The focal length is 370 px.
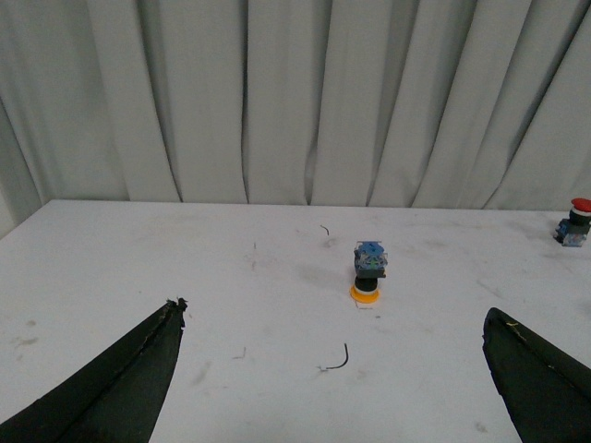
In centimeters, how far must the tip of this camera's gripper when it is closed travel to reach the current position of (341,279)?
42.8

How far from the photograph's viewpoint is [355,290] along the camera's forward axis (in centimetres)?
48.3

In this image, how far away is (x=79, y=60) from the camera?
0.543 metres

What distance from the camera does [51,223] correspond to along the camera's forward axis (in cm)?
61.8

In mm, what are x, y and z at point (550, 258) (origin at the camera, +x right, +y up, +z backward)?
(407, -51, -582)

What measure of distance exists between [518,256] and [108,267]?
0.630m

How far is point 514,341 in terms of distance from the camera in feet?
0.283

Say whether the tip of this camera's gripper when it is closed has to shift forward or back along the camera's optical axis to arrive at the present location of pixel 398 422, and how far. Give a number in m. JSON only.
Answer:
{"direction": "forward", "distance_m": 0.241}

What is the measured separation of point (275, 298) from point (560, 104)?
543 mm

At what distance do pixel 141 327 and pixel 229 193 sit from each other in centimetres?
60.7

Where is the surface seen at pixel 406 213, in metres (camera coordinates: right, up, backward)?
(0.209, 0.025, -0.693)

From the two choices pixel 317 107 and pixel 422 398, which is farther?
pixel 317 107

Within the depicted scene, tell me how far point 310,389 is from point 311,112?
16.10 inches

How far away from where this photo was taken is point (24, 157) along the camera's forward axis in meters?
0.630

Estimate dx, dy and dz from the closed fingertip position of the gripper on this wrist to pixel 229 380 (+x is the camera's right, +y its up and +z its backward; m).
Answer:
(-0.076, -0.135, -0.271)

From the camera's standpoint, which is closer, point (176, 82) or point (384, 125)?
point (176, 82)

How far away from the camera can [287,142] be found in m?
0.614

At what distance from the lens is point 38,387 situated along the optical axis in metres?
0.360

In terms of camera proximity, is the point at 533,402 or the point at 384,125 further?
the point at 384,125

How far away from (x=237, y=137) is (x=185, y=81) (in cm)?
11.4

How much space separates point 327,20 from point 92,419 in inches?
22.14

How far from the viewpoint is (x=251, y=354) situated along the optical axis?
40.2cm

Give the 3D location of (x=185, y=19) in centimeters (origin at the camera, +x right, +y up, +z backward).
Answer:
(-15.3, 28.7, -50.6)

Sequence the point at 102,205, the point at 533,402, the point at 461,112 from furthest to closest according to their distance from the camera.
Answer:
the point at 102,205
the point at 461,112
the point at 533,402

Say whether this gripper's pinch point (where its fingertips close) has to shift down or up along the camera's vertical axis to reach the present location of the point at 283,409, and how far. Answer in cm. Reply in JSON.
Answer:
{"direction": "down", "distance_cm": 15.2}

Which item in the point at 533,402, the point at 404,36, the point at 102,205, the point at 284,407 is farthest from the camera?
the point at 102,205

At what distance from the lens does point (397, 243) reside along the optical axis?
60.5 centimetres
